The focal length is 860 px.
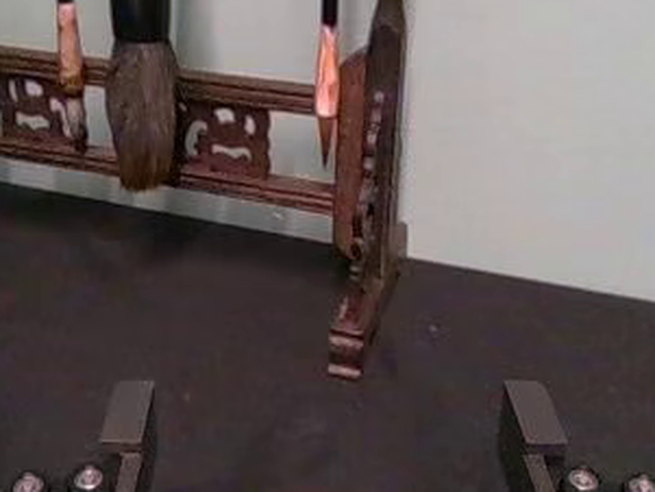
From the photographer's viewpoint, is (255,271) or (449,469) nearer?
(449,469)

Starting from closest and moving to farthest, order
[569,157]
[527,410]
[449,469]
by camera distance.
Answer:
[527,410] → [449,469] → [569,157]

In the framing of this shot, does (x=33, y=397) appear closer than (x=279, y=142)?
Yes

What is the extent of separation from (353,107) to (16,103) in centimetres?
17.1

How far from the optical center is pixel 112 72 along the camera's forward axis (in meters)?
0.347

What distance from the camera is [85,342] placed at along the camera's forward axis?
1.227ft

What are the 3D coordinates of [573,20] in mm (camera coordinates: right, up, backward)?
(105, 96, -361)

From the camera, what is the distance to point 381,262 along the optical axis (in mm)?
380

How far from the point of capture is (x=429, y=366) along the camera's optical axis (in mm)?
367

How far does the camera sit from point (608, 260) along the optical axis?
40.9cm

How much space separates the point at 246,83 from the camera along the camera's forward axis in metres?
0.363

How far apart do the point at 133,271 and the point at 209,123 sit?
0.092m

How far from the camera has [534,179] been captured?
0.401m

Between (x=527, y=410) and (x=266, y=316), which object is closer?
(x=527, y=410)

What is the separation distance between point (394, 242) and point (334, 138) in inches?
3.05

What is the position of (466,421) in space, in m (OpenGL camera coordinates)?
(0.052, -0.066, -0.339)

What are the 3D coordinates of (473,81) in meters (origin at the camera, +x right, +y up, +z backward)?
(0.066, 0.075, -0.388)

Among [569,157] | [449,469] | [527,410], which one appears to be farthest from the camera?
[569,157]

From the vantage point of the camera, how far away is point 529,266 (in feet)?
1.390

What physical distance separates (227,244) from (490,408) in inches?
6.58

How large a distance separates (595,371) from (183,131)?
0.204 metres

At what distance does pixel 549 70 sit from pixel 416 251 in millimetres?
115

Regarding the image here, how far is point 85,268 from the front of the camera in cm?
42.4
